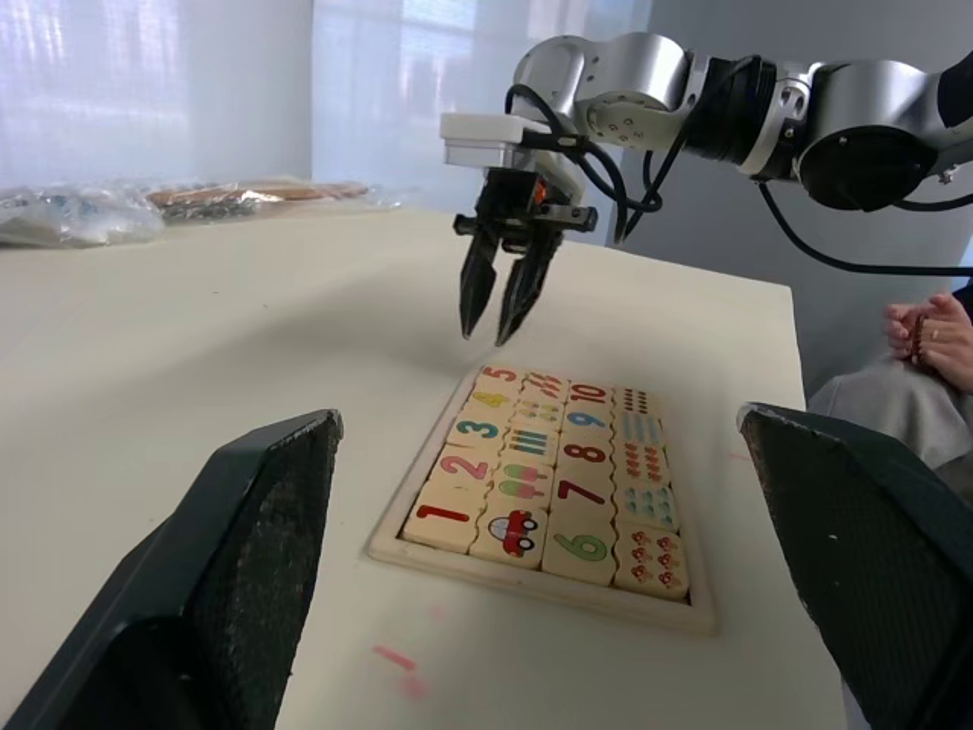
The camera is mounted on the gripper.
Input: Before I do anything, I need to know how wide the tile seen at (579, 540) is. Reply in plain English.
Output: Best guess: 2.7 cm.
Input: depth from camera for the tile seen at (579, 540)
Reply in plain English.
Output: That's 25.6 cm.
